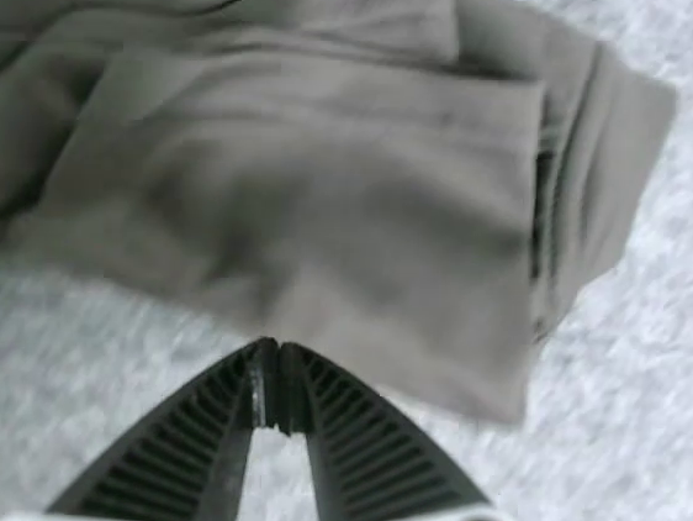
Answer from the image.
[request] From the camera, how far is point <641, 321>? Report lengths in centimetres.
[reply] About 16.9 cm
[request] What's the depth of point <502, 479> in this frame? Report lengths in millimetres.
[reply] About 170 mm
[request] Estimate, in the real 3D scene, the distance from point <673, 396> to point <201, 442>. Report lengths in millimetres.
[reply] About 144 mm
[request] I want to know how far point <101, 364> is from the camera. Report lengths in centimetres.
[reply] About 16.4 cm
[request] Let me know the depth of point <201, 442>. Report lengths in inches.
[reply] About 3.7 in
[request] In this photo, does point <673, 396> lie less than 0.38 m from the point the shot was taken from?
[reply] Yes
